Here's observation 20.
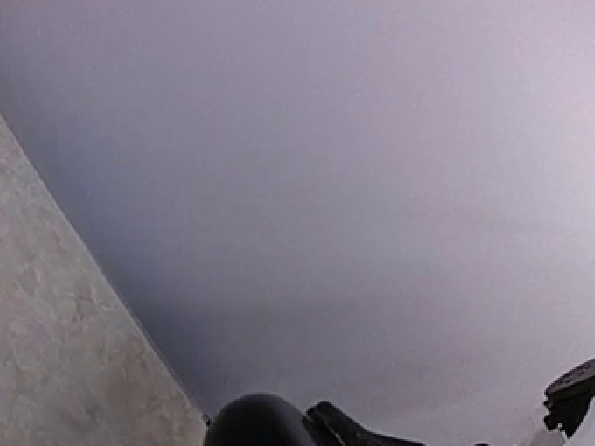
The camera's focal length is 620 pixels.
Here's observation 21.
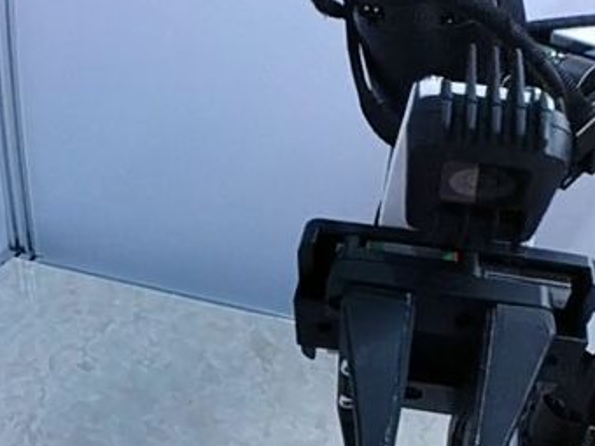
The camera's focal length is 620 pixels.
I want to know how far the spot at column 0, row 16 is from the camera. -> ~76.4 centimetres
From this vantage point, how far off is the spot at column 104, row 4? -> ~74.1 centimetres
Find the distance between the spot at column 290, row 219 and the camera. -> ~80.7 centimetres
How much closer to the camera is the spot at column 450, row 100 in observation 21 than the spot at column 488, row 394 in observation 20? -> 59.9 centimetres
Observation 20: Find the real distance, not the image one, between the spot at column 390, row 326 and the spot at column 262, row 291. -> ~16.1 centimetres
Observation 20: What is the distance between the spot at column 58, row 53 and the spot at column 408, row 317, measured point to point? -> ~54.3 centimetres
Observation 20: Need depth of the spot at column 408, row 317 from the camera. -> ~72.1 centimetres
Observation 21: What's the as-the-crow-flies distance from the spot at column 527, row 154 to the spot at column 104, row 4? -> ~73.7 centimetres
